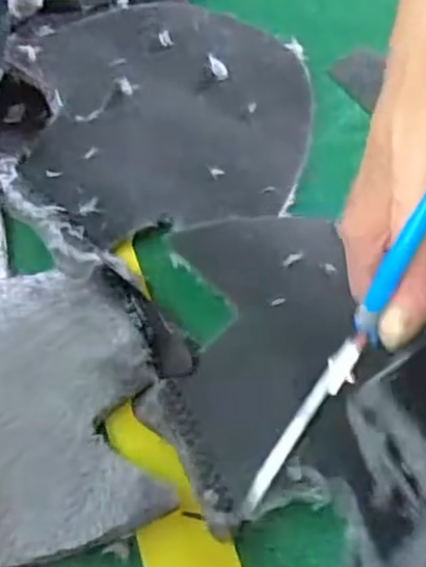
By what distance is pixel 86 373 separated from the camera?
1.375 feet

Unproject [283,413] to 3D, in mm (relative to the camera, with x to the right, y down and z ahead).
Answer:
(38, 70, 400)

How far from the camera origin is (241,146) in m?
0.484

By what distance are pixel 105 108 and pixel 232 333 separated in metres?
0.177

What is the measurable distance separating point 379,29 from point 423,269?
11.41 inches

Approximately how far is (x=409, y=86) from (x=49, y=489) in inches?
10.80

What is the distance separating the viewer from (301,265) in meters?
0.440

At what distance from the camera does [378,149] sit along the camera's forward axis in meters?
0.320

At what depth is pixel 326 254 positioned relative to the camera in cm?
44.3

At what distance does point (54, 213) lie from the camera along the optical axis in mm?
463

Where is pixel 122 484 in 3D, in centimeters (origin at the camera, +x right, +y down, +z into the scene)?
(-4.8, 10.6, 39.4)

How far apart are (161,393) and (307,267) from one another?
0.114 metres

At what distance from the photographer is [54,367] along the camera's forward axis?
0.423 m

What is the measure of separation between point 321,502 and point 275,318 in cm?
10.7

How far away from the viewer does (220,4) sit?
1.762 ft

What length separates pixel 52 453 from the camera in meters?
0.406

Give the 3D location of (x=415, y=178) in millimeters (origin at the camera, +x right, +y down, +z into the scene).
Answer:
(85, -45, 306)
